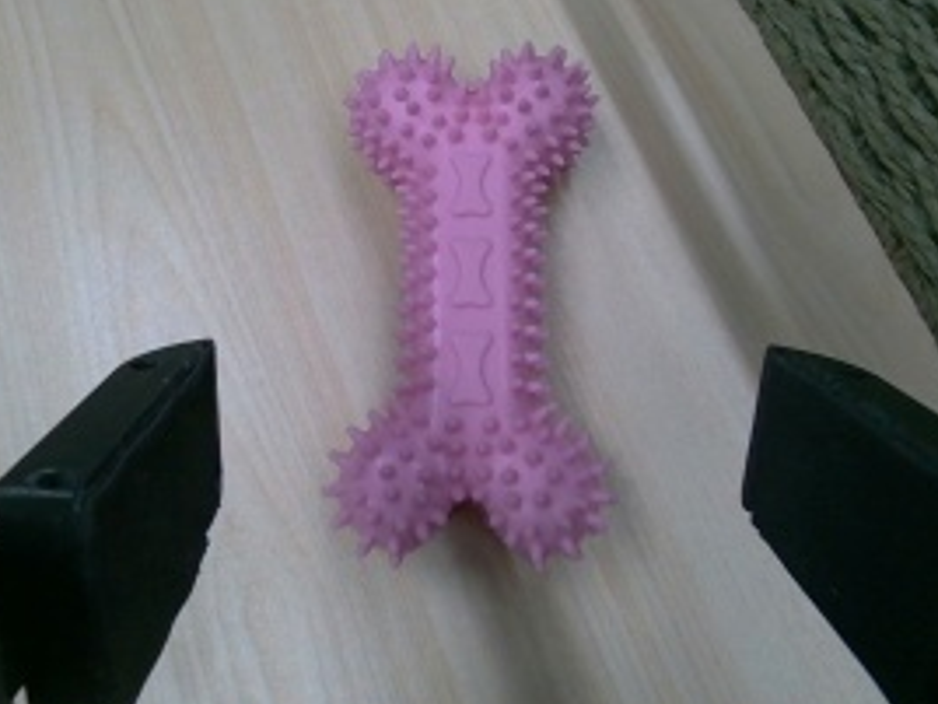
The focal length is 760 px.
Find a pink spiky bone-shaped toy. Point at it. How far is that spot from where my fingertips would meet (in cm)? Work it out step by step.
Where the fingertips would meet: at (467, 387), depth ~ 11.2 cm
Pink spiky bone-shaped toy: at (467, 145), depth ~ 17.0 cm
Forward = object depth - fingertip depth = 17.0 - 11.2 = 5.8 cm
Right of the fingertips ~ 0.5 cm
Down from the fingertips ~ -5.0 cm
Distance = sqrt(forward**2 + right**2 + down**2) = sqrt(5.8**2 + 0.5**2 + (-5.0)**2) = 7.7 cm
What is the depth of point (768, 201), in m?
0.189
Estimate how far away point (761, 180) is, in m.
0.190
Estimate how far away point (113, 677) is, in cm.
6.9
